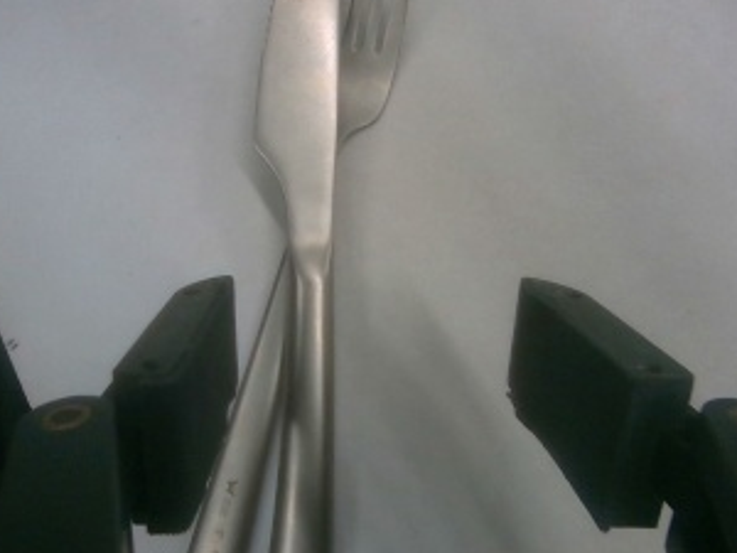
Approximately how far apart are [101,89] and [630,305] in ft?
0.52

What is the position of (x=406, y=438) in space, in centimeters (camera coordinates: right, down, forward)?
(0.9, 3.9, 13.0)

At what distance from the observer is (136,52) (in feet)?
0.51

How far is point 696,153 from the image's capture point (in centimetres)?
15.0

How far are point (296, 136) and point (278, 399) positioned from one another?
0.07 m

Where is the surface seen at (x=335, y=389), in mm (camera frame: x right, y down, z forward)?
(-8, 28, 132)

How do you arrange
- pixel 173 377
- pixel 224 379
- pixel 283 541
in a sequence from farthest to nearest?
pixel 283 541
pixel 224 379
pixel 173 377

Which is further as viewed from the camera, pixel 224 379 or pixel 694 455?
pixel 224 379

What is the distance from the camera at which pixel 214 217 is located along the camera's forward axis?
142 mm

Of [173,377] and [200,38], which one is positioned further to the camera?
[200,38]

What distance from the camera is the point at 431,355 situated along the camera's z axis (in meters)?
0.14

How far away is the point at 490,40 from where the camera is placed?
0.16m

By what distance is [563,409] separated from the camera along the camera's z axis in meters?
0.08

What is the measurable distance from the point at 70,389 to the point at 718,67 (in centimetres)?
19.5

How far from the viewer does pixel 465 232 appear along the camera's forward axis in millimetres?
143

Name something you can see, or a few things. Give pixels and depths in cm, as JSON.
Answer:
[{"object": "fork", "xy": [372, 33], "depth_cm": 15.5}, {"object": "knife", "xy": [305, 168], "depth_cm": 13.0}]

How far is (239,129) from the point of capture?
14.9cm

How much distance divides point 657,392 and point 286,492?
3.23 inches
